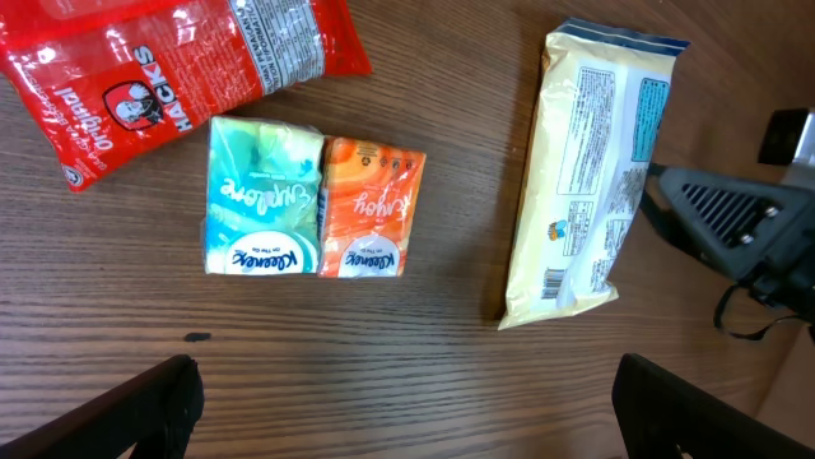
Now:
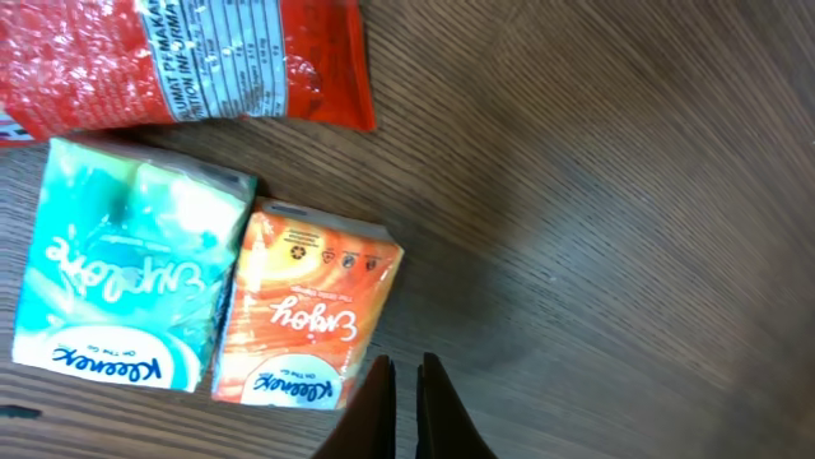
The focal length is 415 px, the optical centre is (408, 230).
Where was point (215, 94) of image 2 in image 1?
[286, 70]
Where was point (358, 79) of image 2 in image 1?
[356, 40]
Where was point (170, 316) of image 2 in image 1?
[294, 220]
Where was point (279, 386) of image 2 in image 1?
[360, 261]
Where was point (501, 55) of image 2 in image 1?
[435, 0]
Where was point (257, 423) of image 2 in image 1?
[348, 311]
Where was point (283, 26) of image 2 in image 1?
[314, 16]
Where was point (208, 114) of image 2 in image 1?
[281, 84]
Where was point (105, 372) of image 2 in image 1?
[264, 266]
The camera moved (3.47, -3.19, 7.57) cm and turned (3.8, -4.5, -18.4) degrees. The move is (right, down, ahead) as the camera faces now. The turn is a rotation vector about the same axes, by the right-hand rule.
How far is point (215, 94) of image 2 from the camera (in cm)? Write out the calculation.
In image 1: (286, 70)
Lens distortion: small
Without the rotation = (286, 70) rotated by (-3.8, 4.5, 18.4) degrees = (372, 79)
Shift in x = 372 - 215 = 157 px
Pixels from centre = 372 - 408 = -36 px
Depth = (focal length * move right - pixels from centre * move ahead) / shift = (415 * 3.47 - (-36) * 7.57) / 157 = (1440.05 - (-272.52)) / 157 = 1712.57 / 157 = 10.9 cm
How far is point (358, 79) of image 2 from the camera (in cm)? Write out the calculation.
In image 1: (356, 40)
Lens distortion: small
Without the rotation = (356, 40) rotated by (-3.8, 4.5, 18.4) degrees = (446, 71)
Shift in x = 446 - 358 = 88 px
Pixels from centre = 446 - 408 = 38 px
Depth = (focal length * move right - pixels from centre * move ahead) / shift = (415 * 3.47 - 38 * 7.57) / 88 = (1440.05 - 287.66) / 88 = 1152.39 / 88 = 13.1 cm
